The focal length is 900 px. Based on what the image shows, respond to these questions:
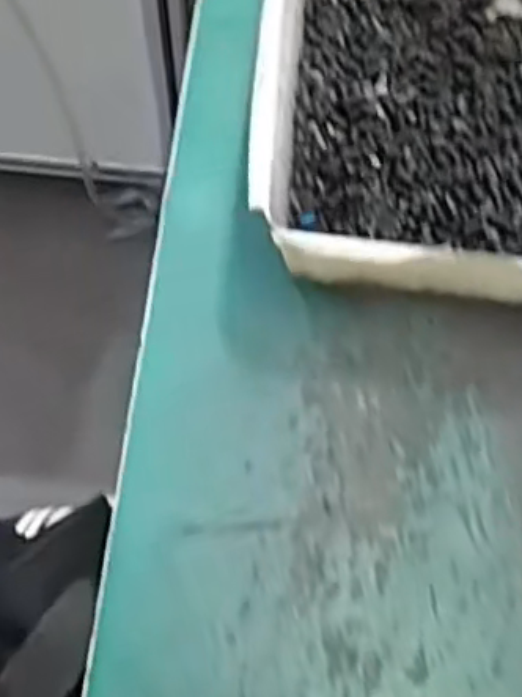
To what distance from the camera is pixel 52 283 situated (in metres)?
1.207

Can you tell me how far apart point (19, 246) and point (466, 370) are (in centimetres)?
94.4

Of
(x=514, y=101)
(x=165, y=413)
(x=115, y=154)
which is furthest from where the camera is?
(x=115, y=154)

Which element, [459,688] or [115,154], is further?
[115,154]

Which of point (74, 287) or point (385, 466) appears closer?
point (385, 466)

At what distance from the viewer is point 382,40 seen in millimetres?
371

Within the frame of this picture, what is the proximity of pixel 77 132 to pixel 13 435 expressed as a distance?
1.501ft

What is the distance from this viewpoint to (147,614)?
31.3 centimetres

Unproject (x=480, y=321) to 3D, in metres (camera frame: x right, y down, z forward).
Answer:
(0.083, -0.011, 0.349)

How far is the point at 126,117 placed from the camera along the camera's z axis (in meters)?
1.002

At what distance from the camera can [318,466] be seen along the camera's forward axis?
1.086ft

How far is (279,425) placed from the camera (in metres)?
0.336

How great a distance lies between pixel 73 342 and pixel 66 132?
31.3cm

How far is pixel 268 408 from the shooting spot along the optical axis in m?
0.338

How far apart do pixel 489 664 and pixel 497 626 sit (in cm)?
1.2

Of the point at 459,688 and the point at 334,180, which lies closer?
the point at 459,688

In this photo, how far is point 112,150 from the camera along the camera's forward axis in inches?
41.59

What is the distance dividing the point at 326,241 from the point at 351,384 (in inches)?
2.50

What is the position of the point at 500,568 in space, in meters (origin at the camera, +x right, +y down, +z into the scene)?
(0.080, 0.073, 0.317)

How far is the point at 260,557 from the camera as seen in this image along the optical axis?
0.319 metres

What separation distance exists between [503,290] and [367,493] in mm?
88

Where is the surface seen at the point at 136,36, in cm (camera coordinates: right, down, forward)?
(-12.5, -31.2, 87.1)

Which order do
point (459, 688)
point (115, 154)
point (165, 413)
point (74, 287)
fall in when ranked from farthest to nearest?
point (74, 287)
point (115, 154)
point (165, 413)
point (459, 688)
